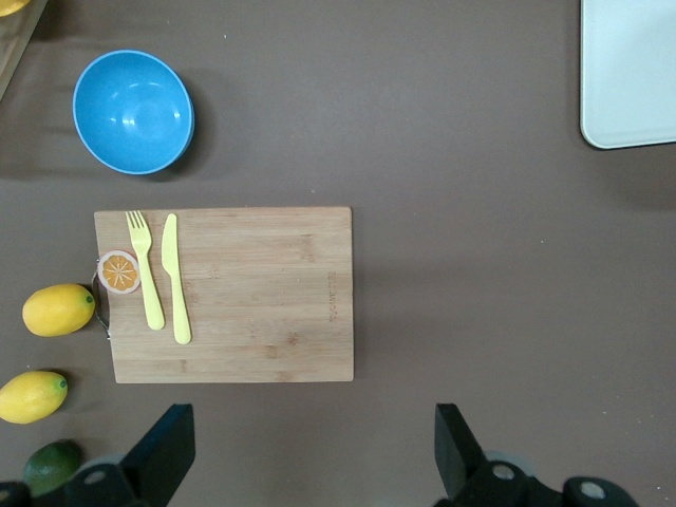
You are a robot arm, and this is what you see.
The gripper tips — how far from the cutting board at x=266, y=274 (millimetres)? 380 mm away.
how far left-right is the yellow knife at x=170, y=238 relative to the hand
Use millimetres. 209 mm left or so.
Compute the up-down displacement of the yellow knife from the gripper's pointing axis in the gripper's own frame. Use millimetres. Approximately 56 mm up.
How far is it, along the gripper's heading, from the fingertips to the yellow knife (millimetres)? 364 mm from the fingertips.
